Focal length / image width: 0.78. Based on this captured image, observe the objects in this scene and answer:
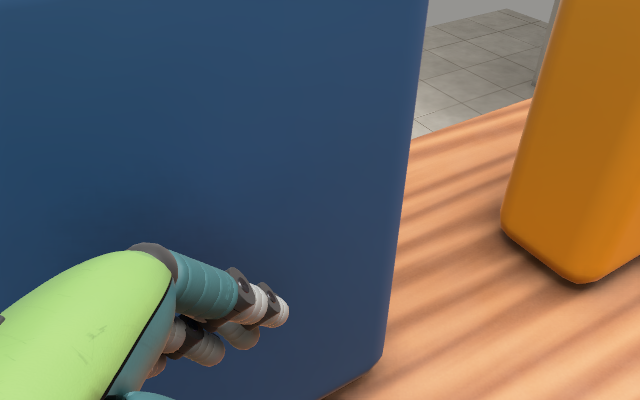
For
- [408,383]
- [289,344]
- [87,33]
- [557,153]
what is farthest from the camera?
[557,153]

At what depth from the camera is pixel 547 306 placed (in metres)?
0.51

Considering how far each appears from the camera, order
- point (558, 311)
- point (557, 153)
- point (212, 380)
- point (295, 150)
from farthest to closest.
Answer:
point (558, 311)
point (557, 153)
point (212, 380)
point (295, 150)

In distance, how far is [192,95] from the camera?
8.06 inches

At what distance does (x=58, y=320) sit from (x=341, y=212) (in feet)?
0.68

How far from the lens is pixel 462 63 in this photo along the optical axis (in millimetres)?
3006

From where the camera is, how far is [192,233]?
24.3cm

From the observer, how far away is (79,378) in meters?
0.09

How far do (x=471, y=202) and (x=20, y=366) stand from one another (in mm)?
612

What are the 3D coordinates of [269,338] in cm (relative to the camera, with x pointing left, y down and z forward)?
(3.2, 8.9, 32.3)

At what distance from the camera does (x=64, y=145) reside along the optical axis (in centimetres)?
18.8

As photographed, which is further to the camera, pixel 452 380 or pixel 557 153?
pixel 557 153

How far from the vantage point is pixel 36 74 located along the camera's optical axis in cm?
17.1

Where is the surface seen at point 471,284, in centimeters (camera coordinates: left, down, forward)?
(-16.1, 9.0, 53.4)

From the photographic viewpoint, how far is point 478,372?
45.1 cm

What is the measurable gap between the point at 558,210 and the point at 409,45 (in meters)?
0.32

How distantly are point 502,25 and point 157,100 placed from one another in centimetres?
377.3

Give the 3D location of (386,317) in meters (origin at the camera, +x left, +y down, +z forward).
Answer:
(-0.053, 0.093, 0.398)

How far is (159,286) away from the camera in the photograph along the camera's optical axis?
12.1cm

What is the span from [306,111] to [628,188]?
33.8 centimetres

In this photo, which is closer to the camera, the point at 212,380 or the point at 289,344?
the point at 212,380

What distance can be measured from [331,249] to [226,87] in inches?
5.20
